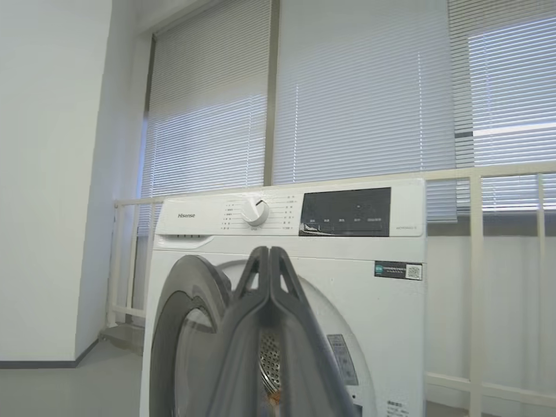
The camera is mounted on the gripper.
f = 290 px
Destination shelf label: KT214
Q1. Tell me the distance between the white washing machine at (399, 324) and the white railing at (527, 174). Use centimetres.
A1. about 84.1 centimetres

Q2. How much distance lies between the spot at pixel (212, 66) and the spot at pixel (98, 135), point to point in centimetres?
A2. about 75.9 centimetres

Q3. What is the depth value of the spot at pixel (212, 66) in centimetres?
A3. about 163.2 centimetres

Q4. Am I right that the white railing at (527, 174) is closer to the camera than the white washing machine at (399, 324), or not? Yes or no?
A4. no

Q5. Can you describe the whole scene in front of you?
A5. A white front-loading laundry machine stands in a bright room with its round door swung open. Behind it are a pale railing and tall windows covered by blinds. The dark gripper reaches in from the bottom of the view, in front of the machine.

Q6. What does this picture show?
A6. It shows a white front-loading laundry machine with its door open, seen past a dark gripper, with blind-covered windows behind it.

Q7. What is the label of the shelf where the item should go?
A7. KT214

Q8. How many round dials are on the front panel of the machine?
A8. There is one round dial.

